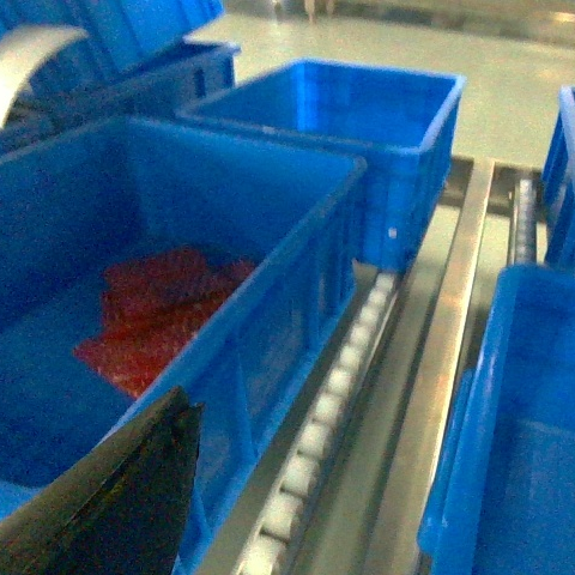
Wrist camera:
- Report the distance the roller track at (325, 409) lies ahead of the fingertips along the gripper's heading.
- Still 25.9 centimetres.
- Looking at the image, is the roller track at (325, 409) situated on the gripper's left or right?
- Left, judging by the image.
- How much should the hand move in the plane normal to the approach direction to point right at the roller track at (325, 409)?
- Move 3.9 centimetres to the left and 24.7 centimetres down.
